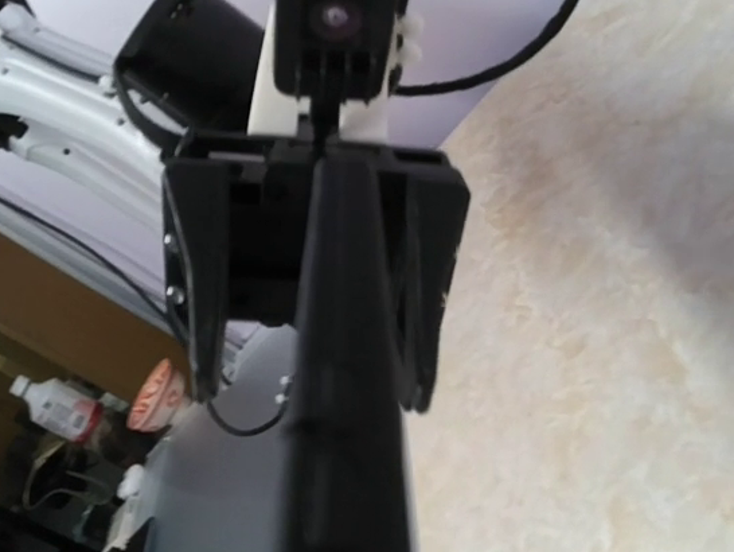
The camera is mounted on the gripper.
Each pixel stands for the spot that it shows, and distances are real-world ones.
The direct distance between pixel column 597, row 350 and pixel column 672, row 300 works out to 51 millimetres.
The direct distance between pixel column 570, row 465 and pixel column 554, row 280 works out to 136 millimetres.
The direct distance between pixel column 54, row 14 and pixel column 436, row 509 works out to 622 millimetres.
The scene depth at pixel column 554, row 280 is 435 millimetres.
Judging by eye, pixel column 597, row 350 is 367 millimetres from the camera.
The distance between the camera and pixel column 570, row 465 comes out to 337 millimetres.
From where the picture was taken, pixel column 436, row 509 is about 405 millimetres away.
